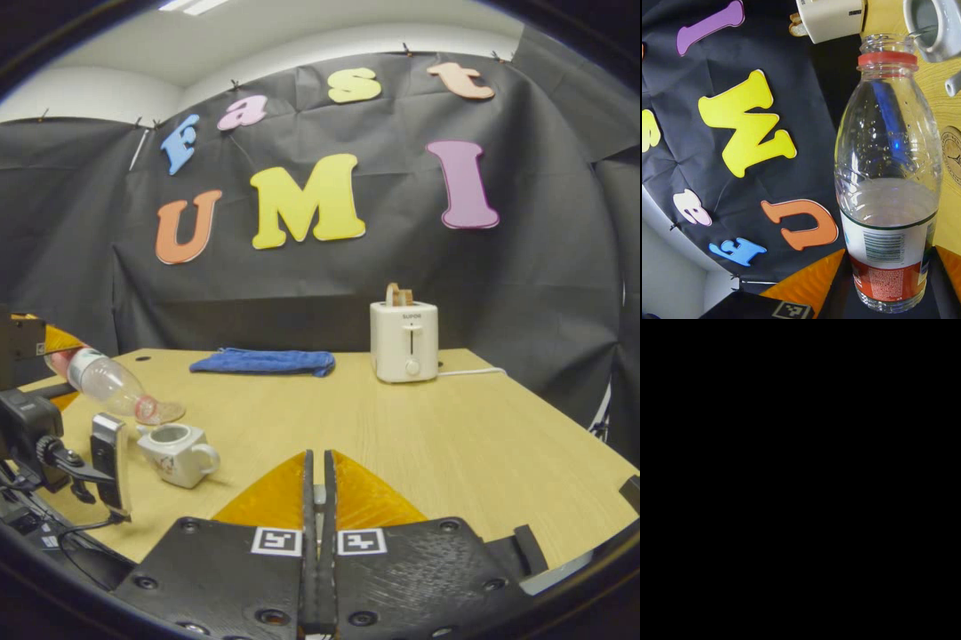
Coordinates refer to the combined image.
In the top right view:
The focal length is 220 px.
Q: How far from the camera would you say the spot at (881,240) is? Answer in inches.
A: 4 in
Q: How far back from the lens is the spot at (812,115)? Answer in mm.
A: 638 mm
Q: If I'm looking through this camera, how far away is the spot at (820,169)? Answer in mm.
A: 709 mm
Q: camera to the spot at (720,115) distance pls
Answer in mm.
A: 721 mm
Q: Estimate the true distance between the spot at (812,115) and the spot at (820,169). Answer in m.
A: 0.20 m
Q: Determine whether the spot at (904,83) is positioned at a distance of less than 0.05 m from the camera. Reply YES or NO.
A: NO
